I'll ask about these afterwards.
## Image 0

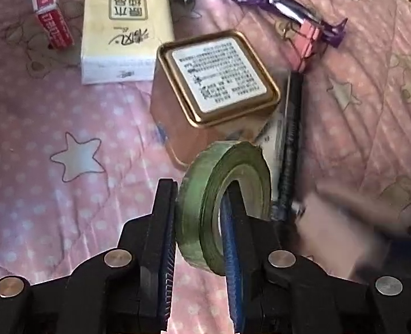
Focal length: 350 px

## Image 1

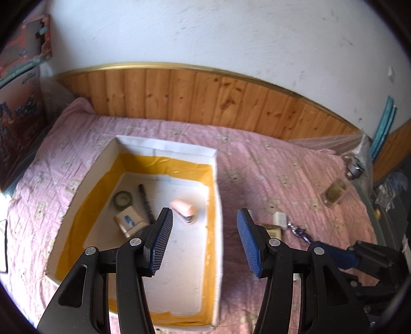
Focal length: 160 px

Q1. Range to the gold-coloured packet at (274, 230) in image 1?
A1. 30.7 cm

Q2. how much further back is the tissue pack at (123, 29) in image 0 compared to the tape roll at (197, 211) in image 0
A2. 7.3 cm

